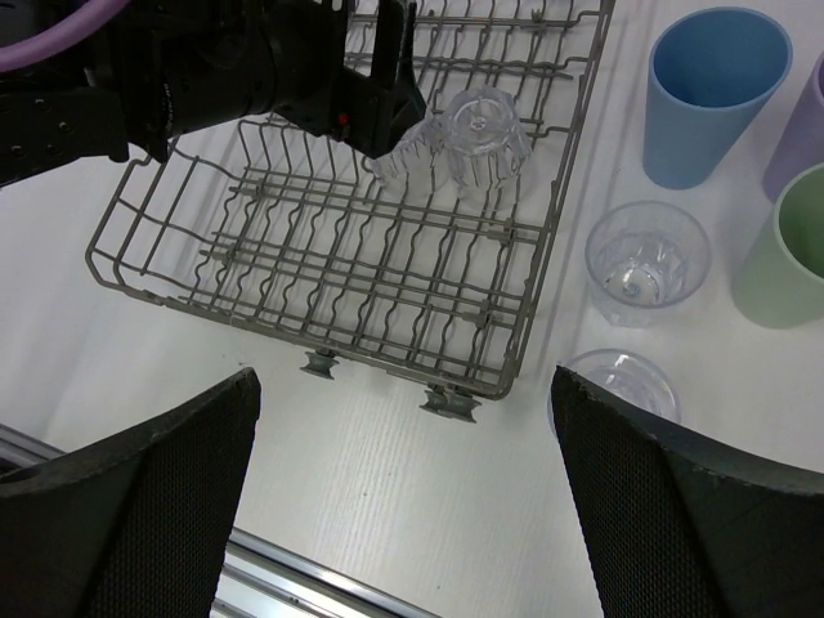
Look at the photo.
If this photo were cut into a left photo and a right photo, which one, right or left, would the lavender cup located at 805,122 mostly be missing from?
left
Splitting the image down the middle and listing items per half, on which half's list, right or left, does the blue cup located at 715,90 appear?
right
